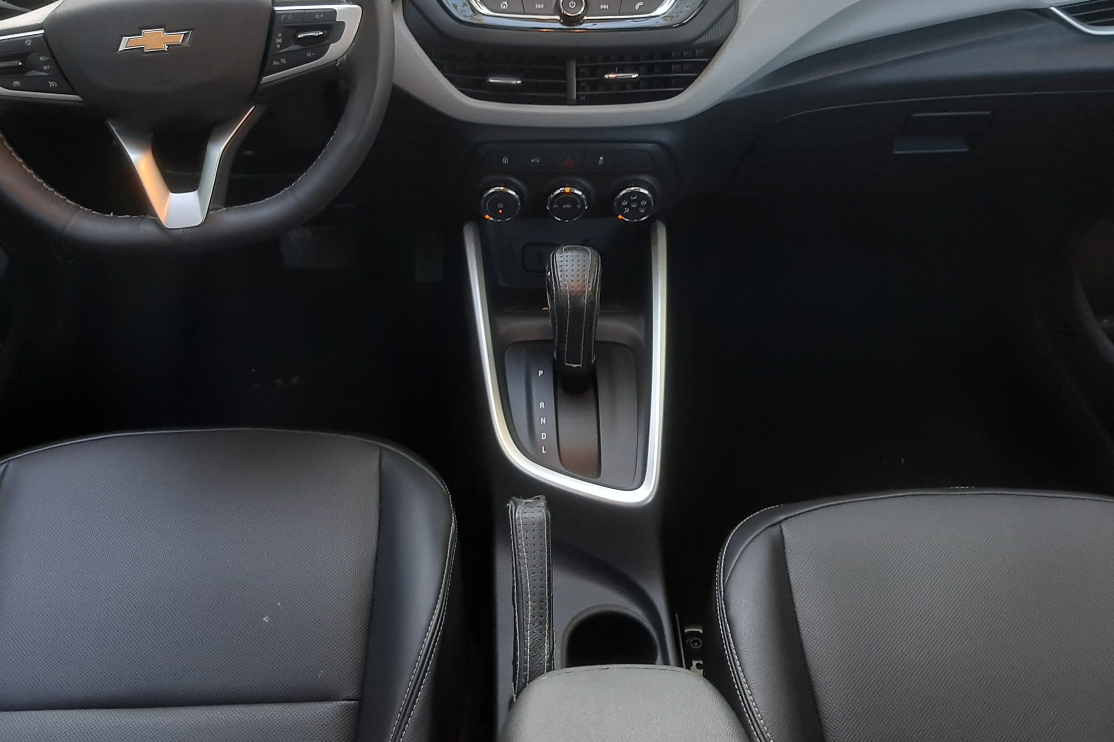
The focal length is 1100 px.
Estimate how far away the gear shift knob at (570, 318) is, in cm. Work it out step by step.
Edge pixels: (573, 245), (573, 392)
True size ≈ 13.9 cm
Size in pixels = 392 - 245 = 147 px
Depth = focal length × true size / size in pixels = 1100 × 13.9 / 147 = 104.0 cm
